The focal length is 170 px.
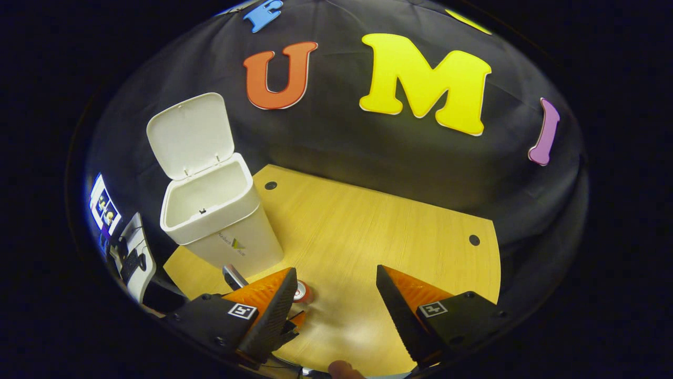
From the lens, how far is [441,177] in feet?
1.572

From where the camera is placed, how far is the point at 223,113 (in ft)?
0.851

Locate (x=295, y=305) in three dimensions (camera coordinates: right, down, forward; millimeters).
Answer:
(-107, 316, 327)

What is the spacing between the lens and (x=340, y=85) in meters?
0.397

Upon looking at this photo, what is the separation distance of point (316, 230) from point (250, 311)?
18.15 inches

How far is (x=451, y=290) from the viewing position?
32.6 cm

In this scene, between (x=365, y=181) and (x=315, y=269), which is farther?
(x=365, y=181)

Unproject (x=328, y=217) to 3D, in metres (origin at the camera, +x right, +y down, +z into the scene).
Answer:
(-0.032, 0.090, 0.562)

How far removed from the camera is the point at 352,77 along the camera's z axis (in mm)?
370

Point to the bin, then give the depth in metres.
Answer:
(221, 221), 0.218 metres

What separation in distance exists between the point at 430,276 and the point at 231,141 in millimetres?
656

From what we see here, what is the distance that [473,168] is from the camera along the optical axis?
39.9 cm

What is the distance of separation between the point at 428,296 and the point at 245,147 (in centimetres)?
90.0

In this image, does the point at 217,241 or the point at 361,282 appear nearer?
the point at 217,241

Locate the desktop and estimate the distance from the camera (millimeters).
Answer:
(378, 237), 496 millimeters

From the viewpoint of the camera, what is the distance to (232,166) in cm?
33.3

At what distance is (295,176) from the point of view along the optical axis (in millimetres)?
749

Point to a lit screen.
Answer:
(113,221)

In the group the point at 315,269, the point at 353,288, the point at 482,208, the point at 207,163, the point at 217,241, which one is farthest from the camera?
the point at 482,208

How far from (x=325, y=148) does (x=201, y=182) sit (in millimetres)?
417
